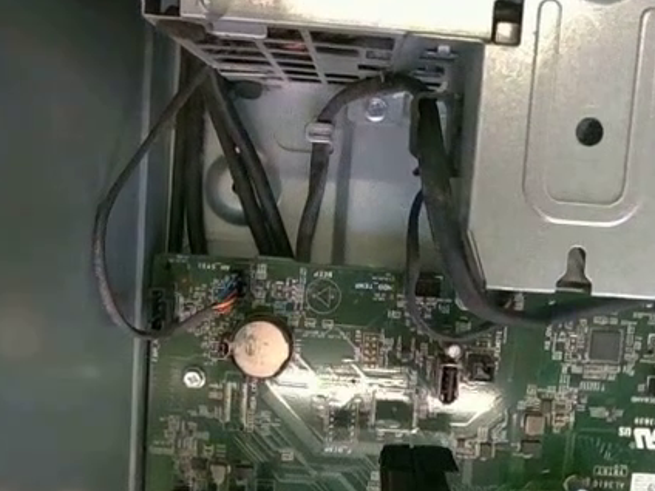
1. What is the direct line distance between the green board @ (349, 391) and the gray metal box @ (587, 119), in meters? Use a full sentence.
distance from the green board @ (349, 391) to the gray metal box @ (587, 119) is roughly 0.134 meters
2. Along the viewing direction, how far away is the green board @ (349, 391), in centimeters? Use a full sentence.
The z-distance from the camera to the green board @ (349, 391) is 22.3 centimeters.
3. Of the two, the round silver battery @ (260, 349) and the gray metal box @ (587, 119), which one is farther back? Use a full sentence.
Ranking the round silver battery @ (260, 349) and the gray metal box @ (587, 119) by depth, the farther comes out as the round silver battery.
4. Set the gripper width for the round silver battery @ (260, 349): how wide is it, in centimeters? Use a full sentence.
The breadth of the round silver battery @ (260, 349) is about 2.1 centimeters.
